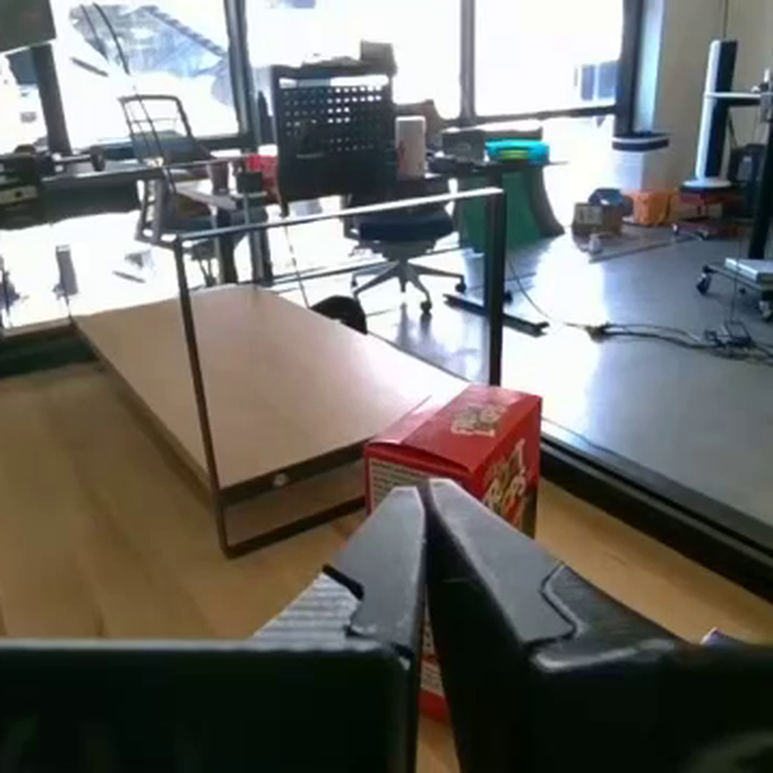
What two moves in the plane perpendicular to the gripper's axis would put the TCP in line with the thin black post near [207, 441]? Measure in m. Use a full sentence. To line the gripper up with the thin black post near [207, 441] in its own frame, it should move 0.100 m to the left and 0.115 m down.
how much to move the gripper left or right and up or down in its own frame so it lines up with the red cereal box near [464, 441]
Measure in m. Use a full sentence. The sideways and vertical offset from the gripper's axis to the red cereal box near [464, 441] is 0.027 m to the right and 0.051 m down.
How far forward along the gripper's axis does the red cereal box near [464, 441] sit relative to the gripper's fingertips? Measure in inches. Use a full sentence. The axial distance from the jaws to the red cereal box near [464, 441] is 5.2 in.
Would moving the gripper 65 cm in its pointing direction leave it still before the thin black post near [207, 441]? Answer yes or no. No
